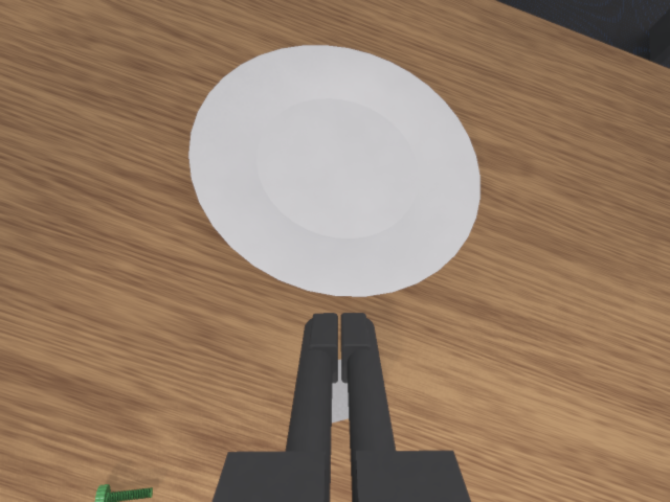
(1) Break down the path from the hand to the plate at 334,170 into its three gripper-frame parts. Tell me briefly.
Solution: I'd say 0.003m left, 0.028m up and 0.244m forward.
(2) how much left or right till im lined up with the spot at pixel 395,240
Tell me briefly.
Solution: Approximately 0.047m right.
(3) how far sideways is the bolt at 121,495 from the tool tip
Tell me briefly.
Solution: My estimate is 0.127m left.
(4) From where the fingers are now, what move reaches the spot at pixel 641,446? Give all three directions. Tell me briefly.
Solution: It needs 0.235m right, 0.171m down and 0.141m forward.
(5) Tool tip moves 0.081m along its heading. Still short of the bolt at 121,495 afterwards? Write 1 for yes and 0 for no.
Solution: 0
